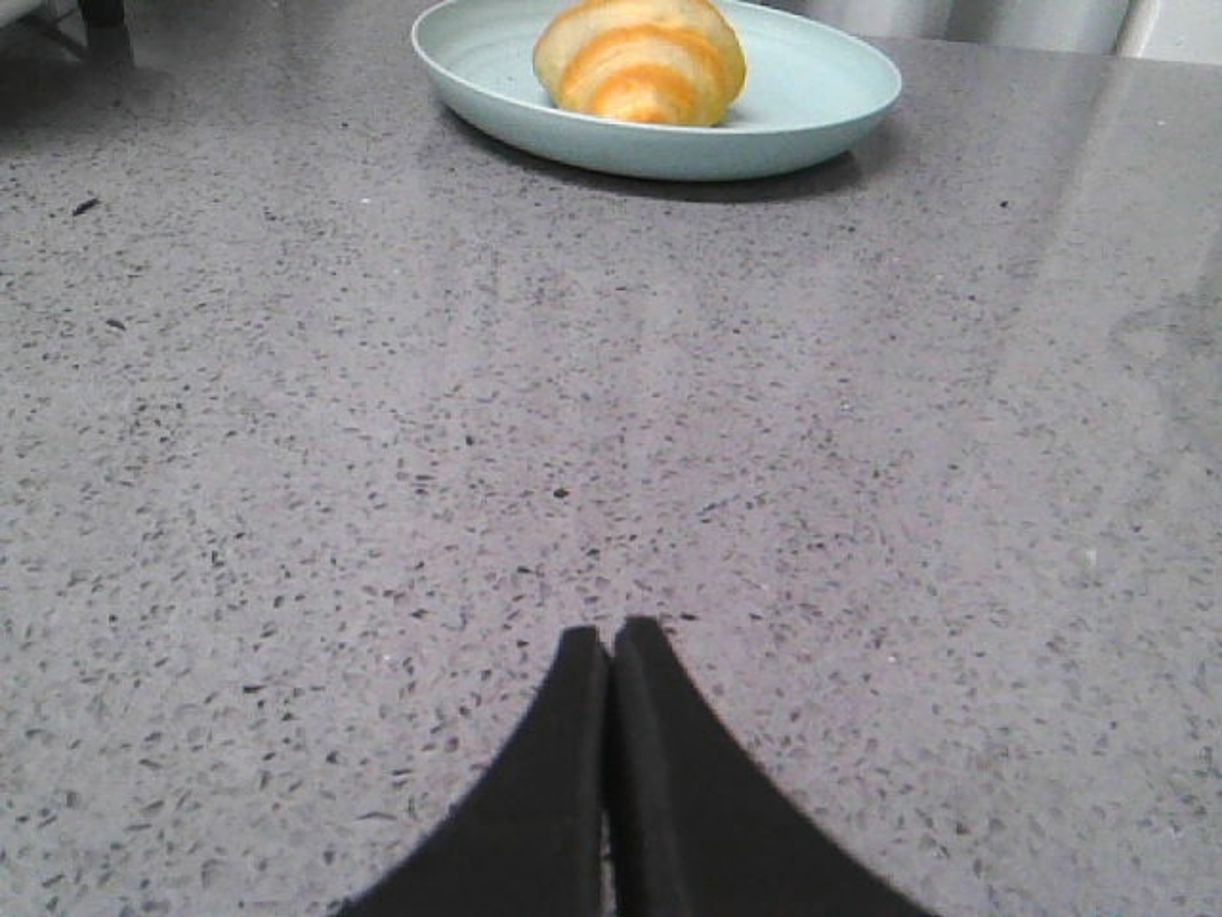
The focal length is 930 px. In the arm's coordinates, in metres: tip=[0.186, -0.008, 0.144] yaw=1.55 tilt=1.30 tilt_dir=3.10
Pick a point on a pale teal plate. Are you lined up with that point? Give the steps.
Pale teal plate: at (821, 86)
Going straight down, the gripper lands at: (610, 870)
Gap right in the picture ≈ 0.099 m
Gap up in the picture ≈ 0.363 m
Picture right, in the arm's axes = (cos(yaw), sin(yaw)) = (cos(1.55), sin(1.55)) = (0.021, 1.000)
Picture up, in the arm's axes = (-sin(yaw), cos(yaw)) = (-1.000, 0.021)
Move = gap right * picture right + gap up * picture up = 0.099 * (0.021, 1.000) + 0.363 * (-1.000, 0.021) = (-0.361, 0.107) m
Target = tip + move = (0.186, -0.008) + (-0.361, 0.107) = (-0.175, 0.099) m
Length of the move = sqrt((-0.361)^2 + 0.107^2) = 0.377 m
Lined up (within 0.02 m)? 0.377 >= 0.02, so no
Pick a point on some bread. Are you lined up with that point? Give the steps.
Bread: at (655, 62)
Going straight down, the gripper lands at: (610, 870)
Gap right in the picture ≈ 0.018 m
Gap up in the picture ≈ 0.284 m
Picture right, in the arm's axes = (cos(yaw), sin(yaw)) = (cos(1.55), sin(1.55)) = (0.021, 1.000)
Picture up, in the arm's axes = (-sin(yaw), cos(yaw)) = (-1.000, 0.021)
Move = gap right * picture right + gap up * picture up = 0.018 * (0.021, 1.000) + 0.284 * (-1.000, 0.021) = (-0.284, 0.024) m
Target = tip + move = (0.186, -0.008) + (-0.284, 0.024) = (-0.098, 0.016) m
Length of the move = sqrt((-0.284)^2 + 0.024^2) = 0.285 m
Lined up (within 0.02 m)? 0.285 >= 0.02, so no
